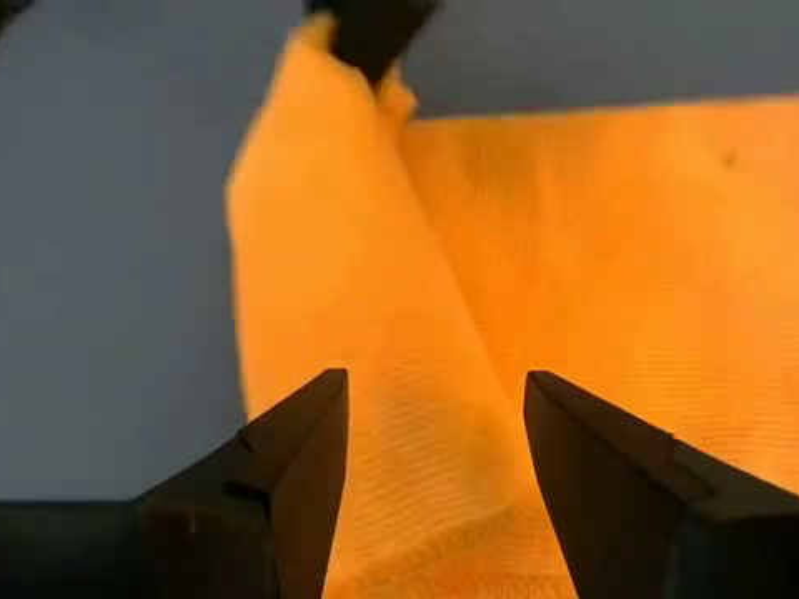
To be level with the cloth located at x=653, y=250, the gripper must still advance seventy-one millimetres.
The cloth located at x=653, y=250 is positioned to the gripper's right.
